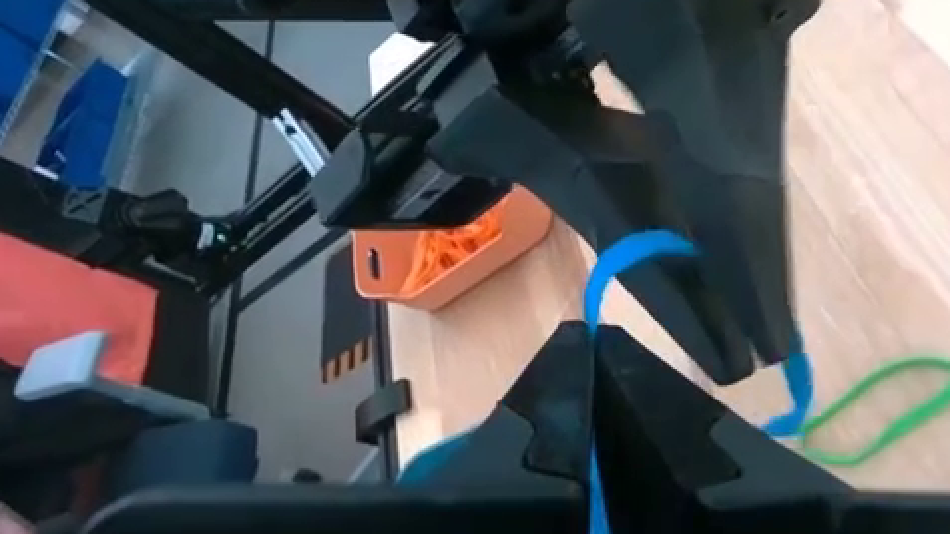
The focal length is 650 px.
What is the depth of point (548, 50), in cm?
15.2
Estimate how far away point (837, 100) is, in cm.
37.0
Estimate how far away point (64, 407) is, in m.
1.209
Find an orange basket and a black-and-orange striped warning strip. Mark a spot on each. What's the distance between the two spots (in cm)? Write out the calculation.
Orange basket: at (451, 260), depth ≈ 48.7 cm
Black-and-orange striped warning strip: at (349, 359), depth ≈ 190.6 cm
Gap across the image ≈ 59.4 cm
Depth gap = 190.6 - 48.7 = 141.9 cm
Distance = sqrt(gap across the image^2 + depth gap^2) = sqrt(59.4^2 + 141.9^2) = 153.8 cm
